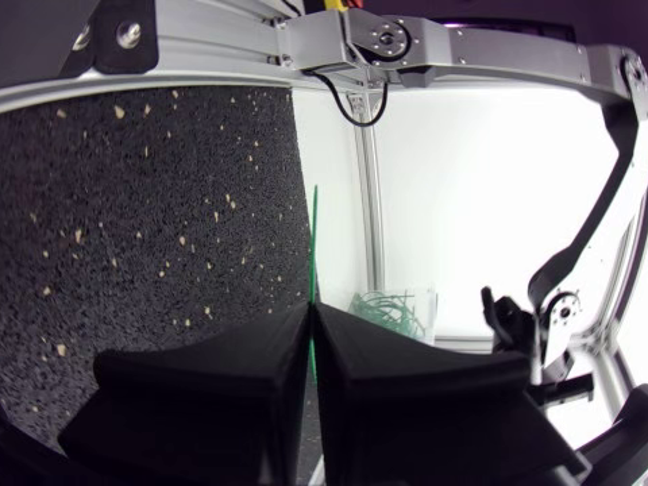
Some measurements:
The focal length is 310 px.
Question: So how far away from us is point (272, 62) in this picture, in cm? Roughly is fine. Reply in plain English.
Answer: The z-distance from the camera to point (272, 62) is 24 centimeters.

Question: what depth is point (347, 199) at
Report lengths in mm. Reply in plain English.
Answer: Point (347, 199) has a depth from the camera of 600 millimeters.

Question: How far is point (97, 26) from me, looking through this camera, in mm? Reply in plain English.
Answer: Point (97, 26) is at a depth of 77 millimeters.

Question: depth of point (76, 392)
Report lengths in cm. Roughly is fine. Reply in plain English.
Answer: Along the camera's viewing axis, point (76, 392) is 10 centimeters out.

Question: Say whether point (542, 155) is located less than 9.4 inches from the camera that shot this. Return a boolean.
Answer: False

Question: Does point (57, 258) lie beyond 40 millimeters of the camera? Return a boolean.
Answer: True

